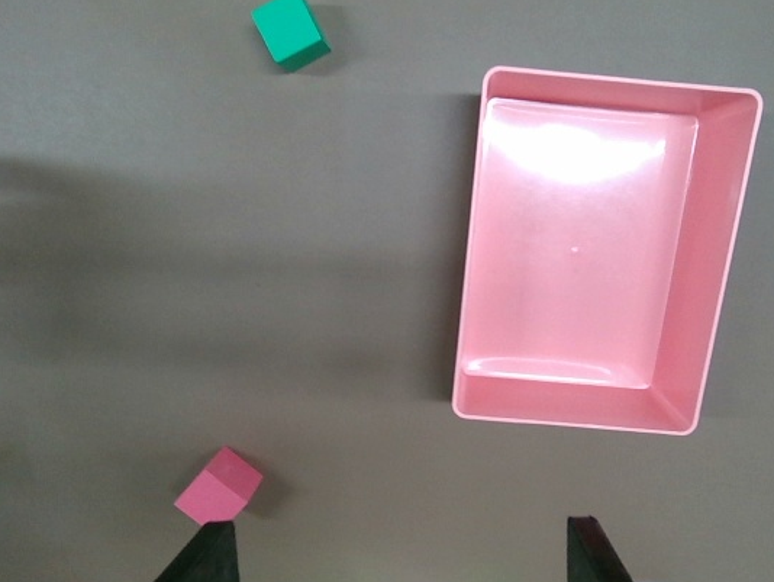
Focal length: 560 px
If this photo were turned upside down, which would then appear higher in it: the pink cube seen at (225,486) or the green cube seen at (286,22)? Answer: The pink cube
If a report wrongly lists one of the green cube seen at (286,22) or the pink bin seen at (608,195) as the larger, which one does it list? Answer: The green cube
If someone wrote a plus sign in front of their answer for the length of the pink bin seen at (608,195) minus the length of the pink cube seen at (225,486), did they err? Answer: No
